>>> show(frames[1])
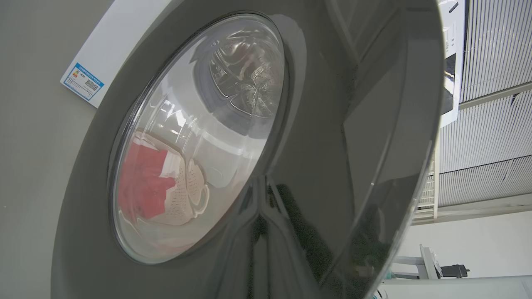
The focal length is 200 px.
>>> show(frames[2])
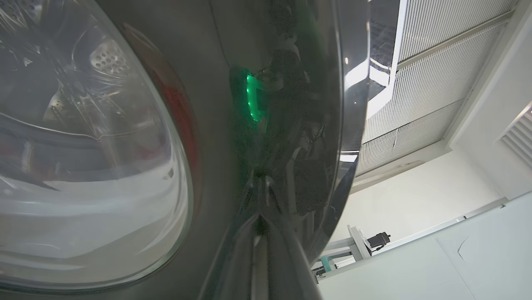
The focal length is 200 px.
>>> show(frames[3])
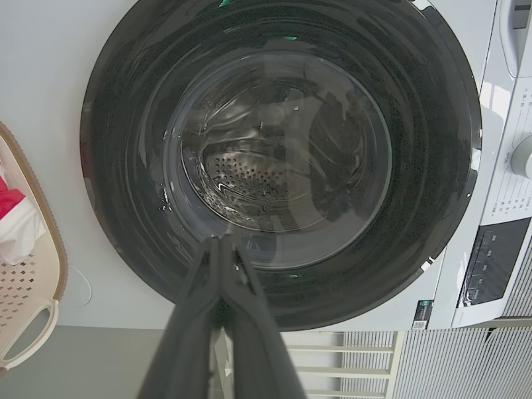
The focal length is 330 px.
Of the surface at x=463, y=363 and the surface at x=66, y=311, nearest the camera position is the surface at x=66, y=311.
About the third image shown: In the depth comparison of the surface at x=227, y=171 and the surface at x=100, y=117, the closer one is the surface at x=100, y=117.
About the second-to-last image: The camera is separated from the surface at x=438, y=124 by 6.1 ft.
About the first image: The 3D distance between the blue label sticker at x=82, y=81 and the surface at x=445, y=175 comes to 7.4 ft.
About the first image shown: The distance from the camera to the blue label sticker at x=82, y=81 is 1.4 ft.
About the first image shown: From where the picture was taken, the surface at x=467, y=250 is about 5.0 ft away.
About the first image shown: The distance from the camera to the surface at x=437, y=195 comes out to 5.8 ft.
